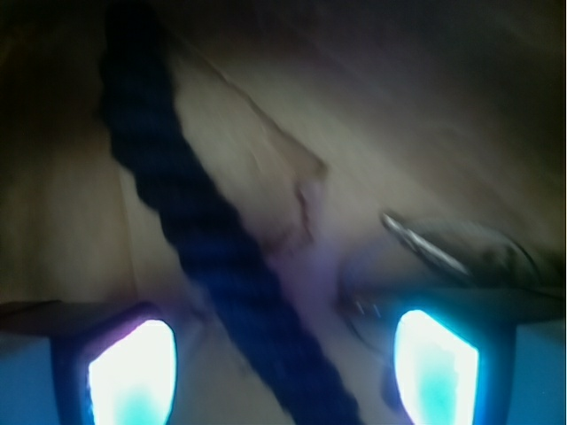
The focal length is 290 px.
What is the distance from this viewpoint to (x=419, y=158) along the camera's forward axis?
92 millimetres

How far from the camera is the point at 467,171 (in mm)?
91

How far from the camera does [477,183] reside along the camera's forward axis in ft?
0.297

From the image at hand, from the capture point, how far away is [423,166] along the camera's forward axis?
0.092 m

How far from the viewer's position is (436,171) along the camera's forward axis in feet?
0.300

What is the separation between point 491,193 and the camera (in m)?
0.090

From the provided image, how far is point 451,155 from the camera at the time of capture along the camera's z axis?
0.091m

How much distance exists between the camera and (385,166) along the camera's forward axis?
93 mm
